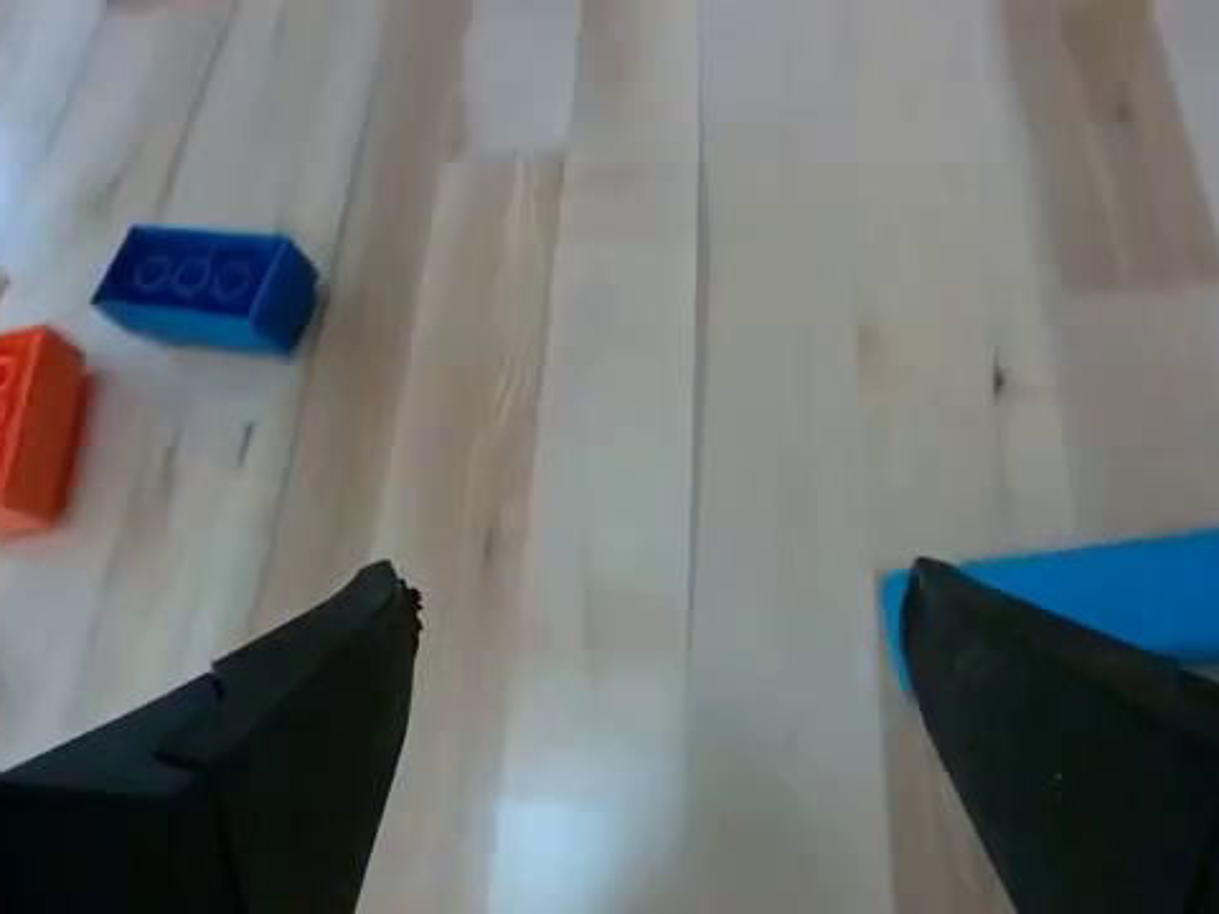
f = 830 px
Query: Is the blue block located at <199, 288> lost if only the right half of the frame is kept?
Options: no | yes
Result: yes
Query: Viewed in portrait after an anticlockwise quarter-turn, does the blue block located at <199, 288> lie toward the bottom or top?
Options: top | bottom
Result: bottom
